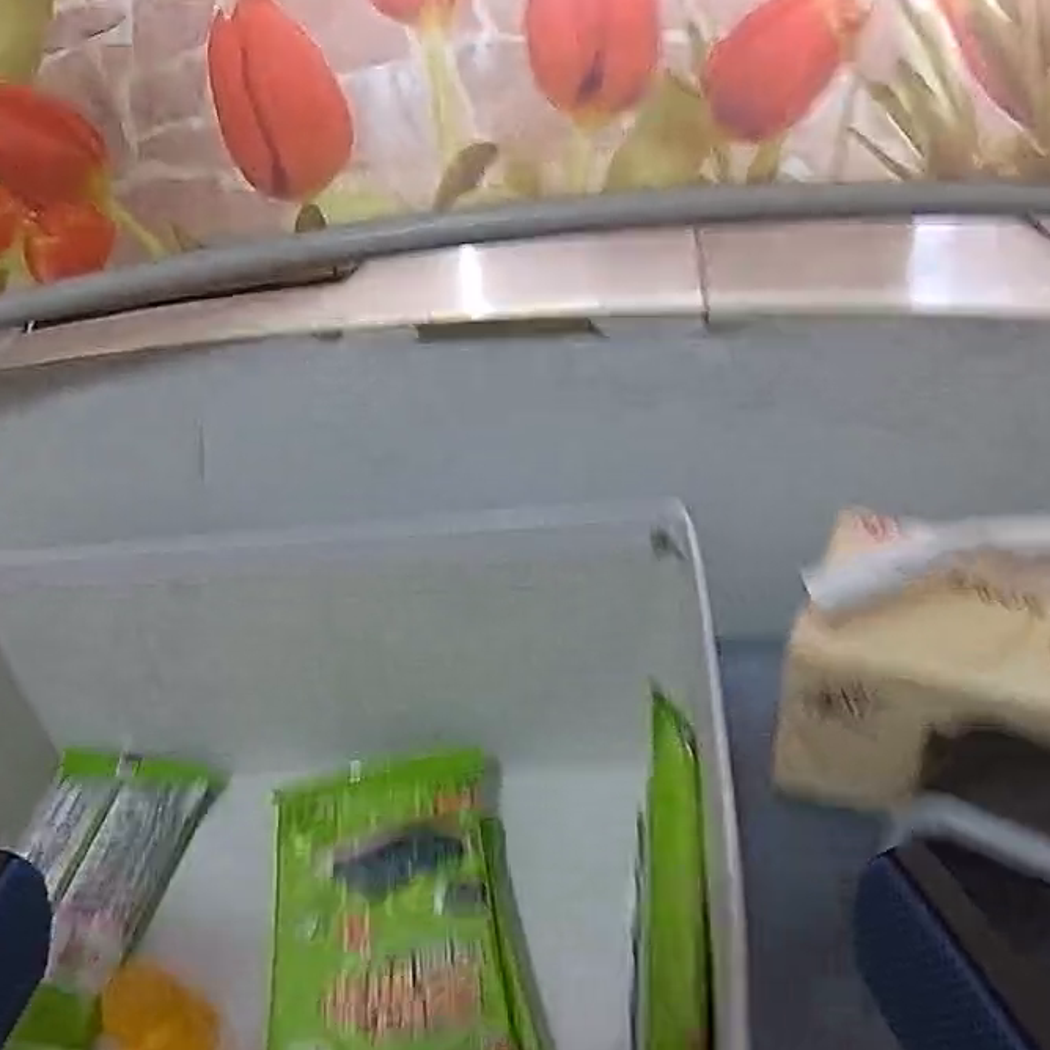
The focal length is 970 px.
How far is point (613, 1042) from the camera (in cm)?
27.9
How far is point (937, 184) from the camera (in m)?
0.380
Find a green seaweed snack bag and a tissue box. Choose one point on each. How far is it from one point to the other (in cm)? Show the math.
Green seaweed snack bag: at (401, 973), depth ≈ 28.0 cm
Tissue box: at (1039, 646), depth ≈ 28.1 cm
Difference in the image plane ≈ 23.5 cm
Depth difference = 28.1 − 28.0 = 0.1 cm
Total distance = √(difference in the image plane² + depth difference²) = √(23.5² + 0.1²) = 23.5 cm
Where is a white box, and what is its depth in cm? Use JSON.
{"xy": [271, 660], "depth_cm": 36.6}
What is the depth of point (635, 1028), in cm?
27.3
